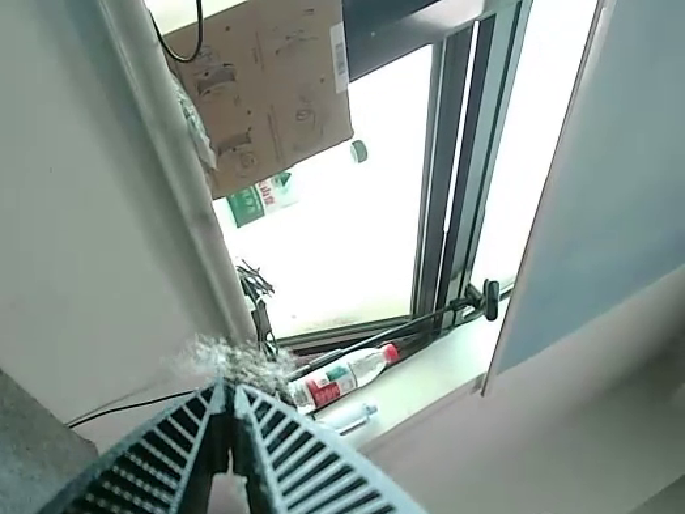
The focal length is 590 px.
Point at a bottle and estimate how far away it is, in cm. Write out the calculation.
Position in the image: (354, 369)
Endpoints: (337, 360), (352, 389)
Size in the image = √((352 − 337)² + (389 − 360)²) = 33 px
Physical size ≈ 5.5 cm
Depth = focal length × physical size ÷ size in the image = 590 × 5.5 ÷ 33 = 98.3 cm
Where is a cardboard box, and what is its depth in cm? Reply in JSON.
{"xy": [264, 84], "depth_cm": 47.7}
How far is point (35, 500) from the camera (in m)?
0.531
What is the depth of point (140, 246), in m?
0.551
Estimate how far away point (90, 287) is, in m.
0.563
